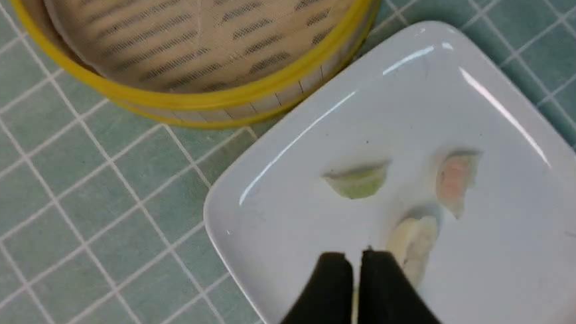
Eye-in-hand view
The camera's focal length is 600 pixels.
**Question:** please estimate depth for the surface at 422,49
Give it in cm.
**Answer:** The surface at 422,49 sits about 42.4 cm away.

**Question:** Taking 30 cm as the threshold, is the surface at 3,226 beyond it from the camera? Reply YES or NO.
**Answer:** YES

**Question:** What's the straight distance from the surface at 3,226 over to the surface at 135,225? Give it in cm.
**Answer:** Straight line: 9.2 cm.

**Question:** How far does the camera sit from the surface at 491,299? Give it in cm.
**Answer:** Its depth is about 41.0 cm.

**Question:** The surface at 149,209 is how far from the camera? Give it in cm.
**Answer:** 43.9 cm, roughly.

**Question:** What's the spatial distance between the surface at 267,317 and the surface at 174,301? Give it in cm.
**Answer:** Approximately 6.9 cm.

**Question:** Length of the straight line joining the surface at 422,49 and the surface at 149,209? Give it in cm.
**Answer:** The distance is about 22.6 cm.

